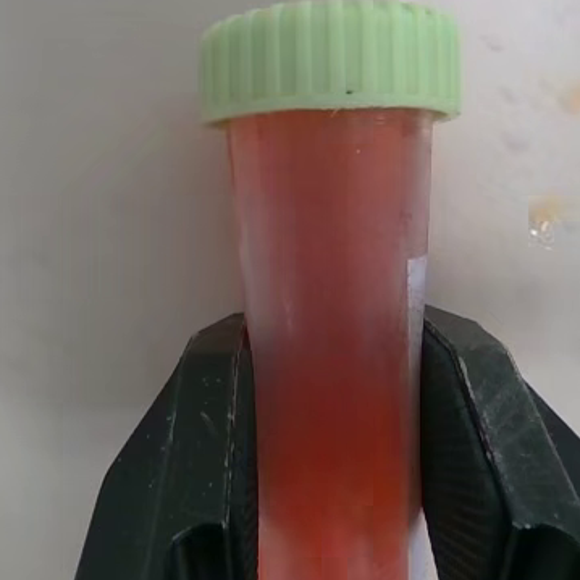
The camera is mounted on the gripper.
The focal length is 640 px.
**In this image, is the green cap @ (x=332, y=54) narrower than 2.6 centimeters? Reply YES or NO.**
YES

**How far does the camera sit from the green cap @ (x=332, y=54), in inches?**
Around 2.7 inches.

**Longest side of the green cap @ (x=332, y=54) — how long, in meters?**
I'd put the green cap @ (x=332, y=54) at 0.031 meters.

